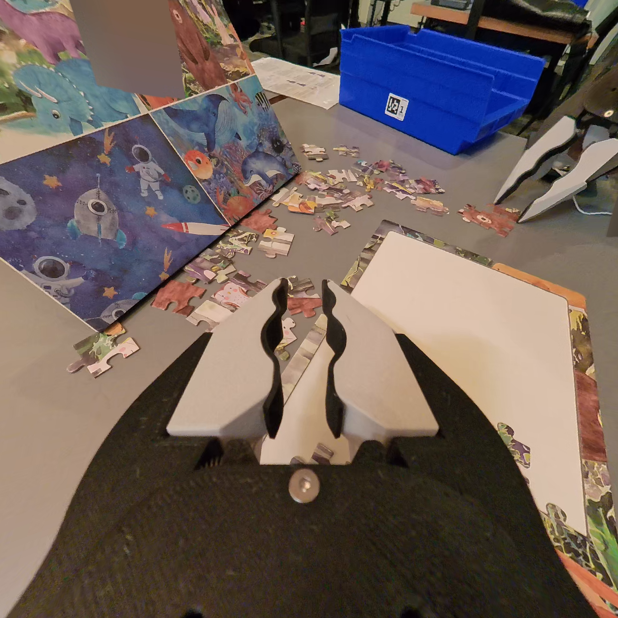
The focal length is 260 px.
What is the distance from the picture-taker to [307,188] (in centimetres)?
33.9

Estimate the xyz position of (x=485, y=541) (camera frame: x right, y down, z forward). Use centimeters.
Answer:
(2.9, 3.9, 4.3)

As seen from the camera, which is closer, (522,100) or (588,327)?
(588,327)

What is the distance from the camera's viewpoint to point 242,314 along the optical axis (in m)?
0.11

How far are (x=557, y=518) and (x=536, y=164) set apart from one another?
0.36 meters

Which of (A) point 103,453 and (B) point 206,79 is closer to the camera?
(A) point 103,453

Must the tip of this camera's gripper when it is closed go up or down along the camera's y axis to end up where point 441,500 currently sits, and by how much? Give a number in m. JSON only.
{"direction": "down", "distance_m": 0.050}

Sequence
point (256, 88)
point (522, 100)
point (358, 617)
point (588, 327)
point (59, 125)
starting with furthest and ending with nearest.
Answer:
point (522, 100)
point (256, 88)
point (588, 327)
point (59, 125)
point (358, 617)

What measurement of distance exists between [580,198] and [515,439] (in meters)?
0.41

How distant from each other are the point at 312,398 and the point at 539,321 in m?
0.22

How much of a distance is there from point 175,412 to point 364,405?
5.0 centimetres

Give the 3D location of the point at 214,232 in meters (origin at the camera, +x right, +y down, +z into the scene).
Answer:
(-0.094, -0.077, 0.259)

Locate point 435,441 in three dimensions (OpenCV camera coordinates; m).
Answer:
(0.030, 0.032, 0.062)

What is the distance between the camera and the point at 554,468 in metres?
0.17

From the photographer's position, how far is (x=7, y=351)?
0.18 m

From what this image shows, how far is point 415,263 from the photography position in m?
0.27

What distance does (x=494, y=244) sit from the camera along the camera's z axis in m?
0.30

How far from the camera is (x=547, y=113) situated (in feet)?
4.71

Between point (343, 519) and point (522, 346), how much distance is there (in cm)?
24.9

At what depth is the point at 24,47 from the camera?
0.545ft

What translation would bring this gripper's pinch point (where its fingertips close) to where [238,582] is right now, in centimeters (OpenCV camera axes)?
(-1.1, 5.6, -11.3)

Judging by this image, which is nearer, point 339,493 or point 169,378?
point 339,493

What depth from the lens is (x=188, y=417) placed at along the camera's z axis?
0.219 ft

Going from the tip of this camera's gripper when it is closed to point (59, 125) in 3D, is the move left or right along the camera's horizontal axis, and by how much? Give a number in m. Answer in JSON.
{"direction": "left", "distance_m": 0.171}

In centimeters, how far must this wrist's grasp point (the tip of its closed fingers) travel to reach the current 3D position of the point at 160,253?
15.0

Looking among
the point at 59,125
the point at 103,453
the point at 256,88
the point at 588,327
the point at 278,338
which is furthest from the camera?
the point at 256,88

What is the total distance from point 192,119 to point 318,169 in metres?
0.18
